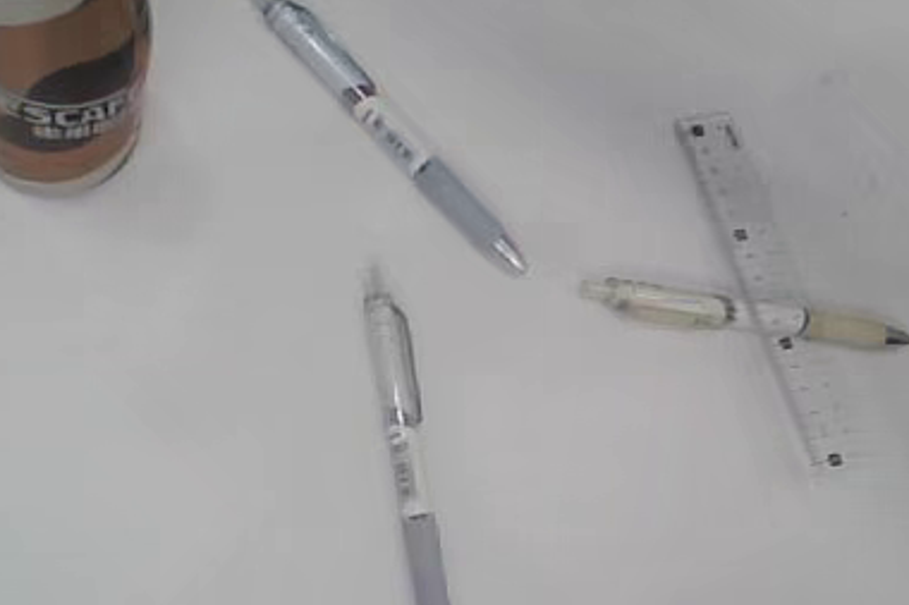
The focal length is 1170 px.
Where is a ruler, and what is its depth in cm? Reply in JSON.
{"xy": [737, 197], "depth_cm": 49.0}
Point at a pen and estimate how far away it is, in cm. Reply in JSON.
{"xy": [290, 22], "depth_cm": 44.4}
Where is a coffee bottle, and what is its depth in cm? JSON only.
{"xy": [51, 10], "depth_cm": 31.4}
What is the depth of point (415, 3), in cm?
47.1
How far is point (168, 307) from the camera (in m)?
0.414
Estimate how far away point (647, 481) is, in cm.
45.2
